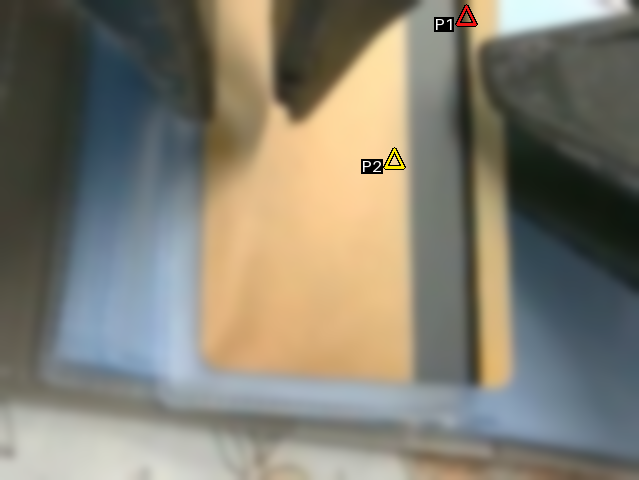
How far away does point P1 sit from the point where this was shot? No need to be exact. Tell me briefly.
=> Depth: 18 cm.
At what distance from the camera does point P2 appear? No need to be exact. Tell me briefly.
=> 17 cm or so.
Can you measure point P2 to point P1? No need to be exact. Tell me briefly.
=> Somewhere around 3 cm.
